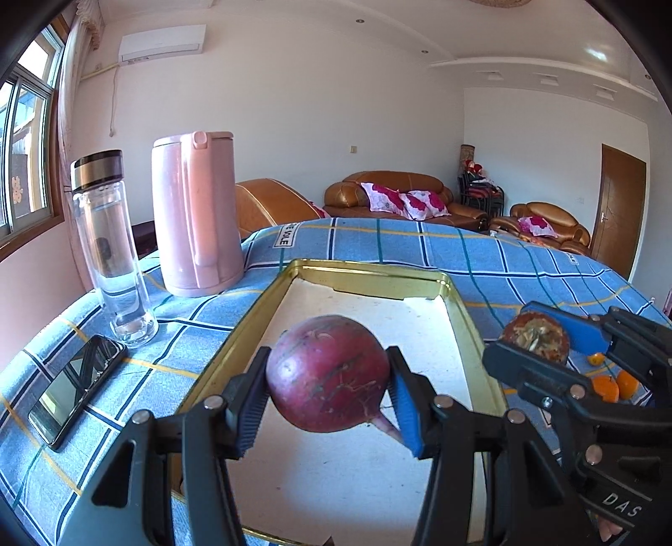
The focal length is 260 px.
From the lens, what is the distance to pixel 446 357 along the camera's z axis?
8.90 inches

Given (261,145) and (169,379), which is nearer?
(169,379)

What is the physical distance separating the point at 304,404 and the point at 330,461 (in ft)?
0.299

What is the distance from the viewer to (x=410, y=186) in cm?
292.8

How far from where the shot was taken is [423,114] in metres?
2.965

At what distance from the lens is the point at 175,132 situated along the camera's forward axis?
165.3 centimetres

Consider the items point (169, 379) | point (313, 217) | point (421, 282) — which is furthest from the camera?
point (313, 217)

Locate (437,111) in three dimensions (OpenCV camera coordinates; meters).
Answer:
(1.715, -2.774, 3.075)

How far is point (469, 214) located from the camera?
301.2 cm

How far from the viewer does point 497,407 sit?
0.425 ft

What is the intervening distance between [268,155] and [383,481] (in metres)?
2.600

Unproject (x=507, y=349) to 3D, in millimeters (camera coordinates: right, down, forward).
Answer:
(75, 26, 87)

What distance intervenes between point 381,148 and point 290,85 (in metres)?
1.402

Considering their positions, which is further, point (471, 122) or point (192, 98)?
point (471, 122)

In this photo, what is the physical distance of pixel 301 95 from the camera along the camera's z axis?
208.9 centimetres

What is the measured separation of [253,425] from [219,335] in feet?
0.660

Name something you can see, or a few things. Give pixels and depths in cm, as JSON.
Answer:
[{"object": "blue plaid cloth", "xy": [483, 261], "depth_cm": 38.6}, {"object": "gold-rimmed tray", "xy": [366, 269], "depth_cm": 31.6}, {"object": "pink kettle", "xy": [195, 214], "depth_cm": 24.6}]

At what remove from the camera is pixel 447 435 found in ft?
0.197
